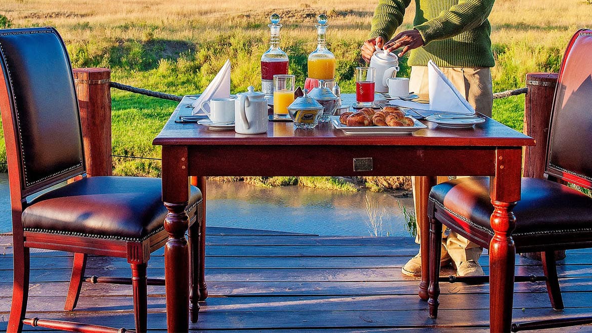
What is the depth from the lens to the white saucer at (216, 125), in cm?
186.0
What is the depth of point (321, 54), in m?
2.268
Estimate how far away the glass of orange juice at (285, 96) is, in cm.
203.5
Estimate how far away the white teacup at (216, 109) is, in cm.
186.3
